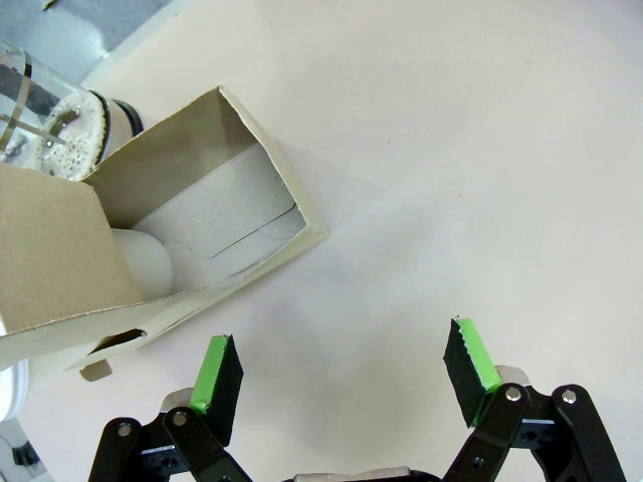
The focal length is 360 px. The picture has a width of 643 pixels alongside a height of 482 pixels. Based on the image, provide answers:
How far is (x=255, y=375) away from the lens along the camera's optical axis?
245 millimetres

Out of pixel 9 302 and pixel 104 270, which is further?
pixel 104 270

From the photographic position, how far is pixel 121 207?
0.731 ft

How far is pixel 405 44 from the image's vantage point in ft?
0.80

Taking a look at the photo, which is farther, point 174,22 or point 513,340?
point 174,22

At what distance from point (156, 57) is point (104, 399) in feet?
1.02

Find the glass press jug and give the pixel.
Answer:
(40,114)

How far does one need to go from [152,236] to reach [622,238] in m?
0.36

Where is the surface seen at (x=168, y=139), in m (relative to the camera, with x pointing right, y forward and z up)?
(-0.085, 0.184, 0.059)

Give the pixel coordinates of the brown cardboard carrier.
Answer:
(216, 201)

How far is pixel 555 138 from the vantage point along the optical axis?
22.4cm

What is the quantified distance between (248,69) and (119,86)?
0.13m

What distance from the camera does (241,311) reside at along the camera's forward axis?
249 millimetres

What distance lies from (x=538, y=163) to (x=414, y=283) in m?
0.13

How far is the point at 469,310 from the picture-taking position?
227 millimetres

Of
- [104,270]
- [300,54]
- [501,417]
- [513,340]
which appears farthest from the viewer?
[300,54]

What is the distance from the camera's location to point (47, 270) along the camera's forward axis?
0.11m

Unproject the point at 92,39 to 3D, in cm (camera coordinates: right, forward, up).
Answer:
(-24.9, 29.5, 22.6)

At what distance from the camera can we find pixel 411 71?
0.797ft
